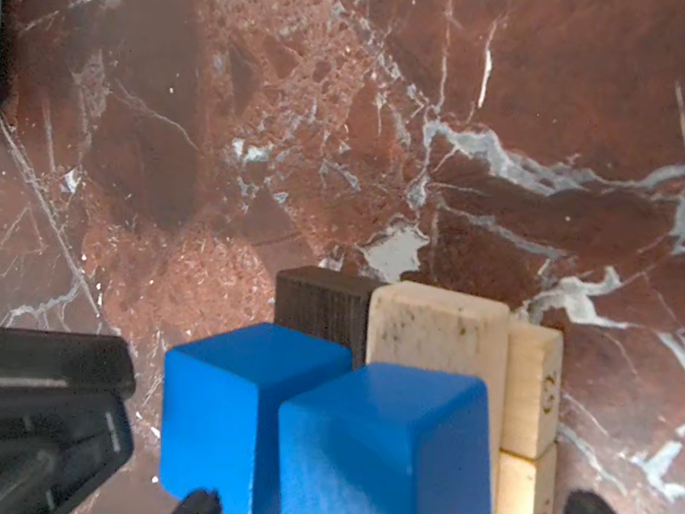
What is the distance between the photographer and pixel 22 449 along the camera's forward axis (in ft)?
0.422

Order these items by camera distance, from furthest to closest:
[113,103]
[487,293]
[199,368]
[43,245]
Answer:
[43,245] → [113,103] → [487,293] → [199,368]

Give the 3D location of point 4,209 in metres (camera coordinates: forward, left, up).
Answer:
(0.318, 0.170, 0.025)

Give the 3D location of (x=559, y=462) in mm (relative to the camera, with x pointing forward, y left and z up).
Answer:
(147, -52, -45)

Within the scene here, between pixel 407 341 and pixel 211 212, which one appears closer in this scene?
pixel 407 341

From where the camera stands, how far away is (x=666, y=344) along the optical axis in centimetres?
12.9

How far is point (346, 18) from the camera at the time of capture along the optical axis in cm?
17.3

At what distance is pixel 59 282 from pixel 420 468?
0.769 feet

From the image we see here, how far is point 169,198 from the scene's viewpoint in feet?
0.766

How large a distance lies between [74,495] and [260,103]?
0.381ft

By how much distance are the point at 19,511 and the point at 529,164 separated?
0.131m

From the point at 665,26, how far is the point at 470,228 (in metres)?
0.064

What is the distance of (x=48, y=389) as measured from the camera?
0.430 ft

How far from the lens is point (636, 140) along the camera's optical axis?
127 millimetres

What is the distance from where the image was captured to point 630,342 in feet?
0.438

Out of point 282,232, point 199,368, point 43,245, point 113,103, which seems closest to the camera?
point 199,368

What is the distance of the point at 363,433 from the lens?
10.6cm

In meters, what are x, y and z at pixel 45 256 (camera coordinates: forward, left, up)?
(0.294, 0.138, 0.002)

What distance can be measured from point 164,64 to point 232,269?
0.080m

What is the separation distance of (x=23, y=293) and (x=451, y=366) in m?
0.252

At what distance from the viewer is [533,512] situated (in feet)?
0.454

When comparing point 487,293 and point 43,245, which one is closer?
point 487,293

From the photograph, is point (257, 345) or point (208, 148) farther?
point (208, 148)
